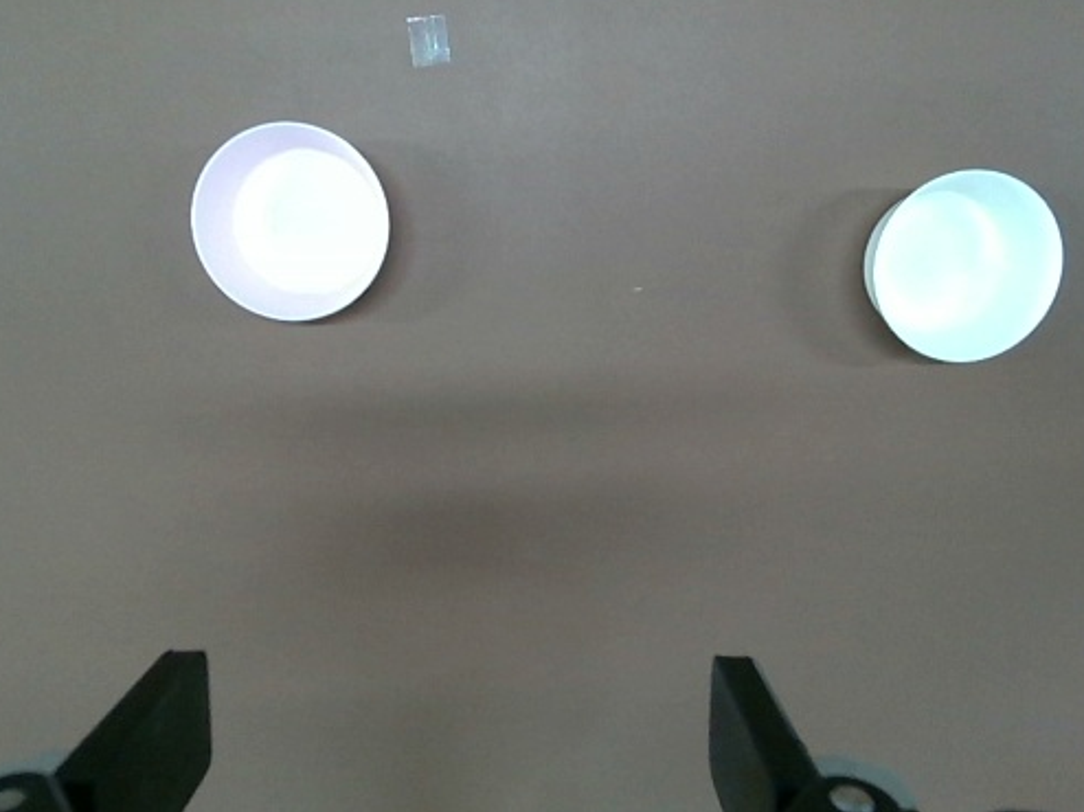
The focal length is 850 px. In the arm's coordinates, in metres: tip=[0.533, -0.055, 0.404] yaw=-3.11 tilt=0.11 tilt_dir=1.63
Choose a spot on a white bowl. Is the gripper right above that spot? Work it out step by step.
White bowl: at (288, 213)
Going straight down, the gripper lands at: (500, 326)
Gap right in the image ≈ -0.133 m
Gap up in the image ≈ 0.075 m
Image right, in the arm's axes = (cos(yaw), sin(yaw)) = (cos(-3.11), sin(-3.11)) = (-1.000, -0.032)
Image up, in the arm's axes = (-sin(yaw), cos(yaw)) = (0.032, -1.000)
Move = gap right × image right + gap up × image up = -0.133 × (-1.000, -0.032) + 0.075 × (0.032, -1.000) = (0.135, -0.071) m
New position = tip + move = (0.533, -0.055) + (0.135, -0.071) = (0.668, -0.126) m
Distance to move = √(0.135² + (-0.071)²) = 0.153 m
Lined up (within 0.02 m)? 0.153 ≥ 0.02, so no
